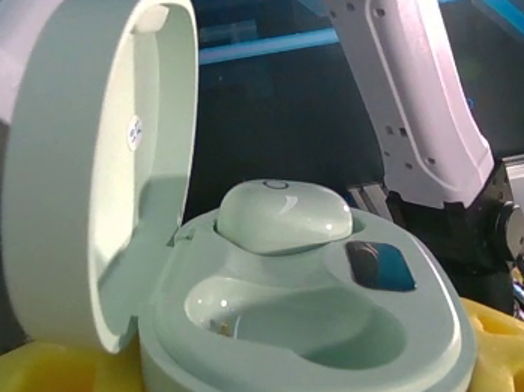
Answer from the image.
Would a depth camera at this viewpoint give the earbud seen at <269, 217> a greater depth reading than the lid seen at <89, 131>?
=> yes
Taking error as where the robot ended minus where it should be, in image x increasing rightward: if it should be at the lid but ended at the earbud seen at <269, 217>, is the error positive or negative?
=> positive
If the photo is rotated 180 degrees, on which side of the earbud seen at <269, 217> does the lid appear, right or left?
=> right
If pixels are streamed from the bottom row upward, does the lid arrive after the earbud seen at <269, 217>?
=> yes
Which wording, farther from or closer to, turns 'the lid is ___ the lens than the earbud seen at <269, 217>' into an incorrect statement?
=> farther from
